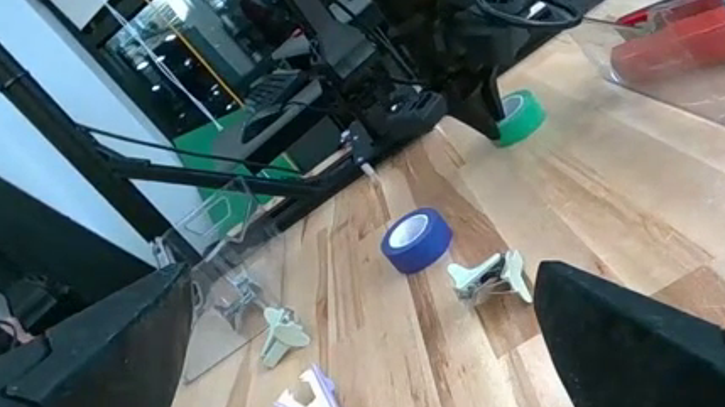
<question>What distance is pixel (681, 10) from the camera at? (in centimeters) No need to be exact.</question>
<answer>39 cm</answer>
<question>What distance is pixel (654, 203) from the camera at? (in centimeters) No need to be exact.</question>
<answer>37 cm</answer>
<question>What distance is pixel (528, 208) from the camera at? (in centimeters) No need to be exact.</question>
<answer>46 cm</answer>
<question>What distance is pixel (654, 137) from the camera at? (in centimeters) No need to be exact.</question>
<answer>43 cm</answer>
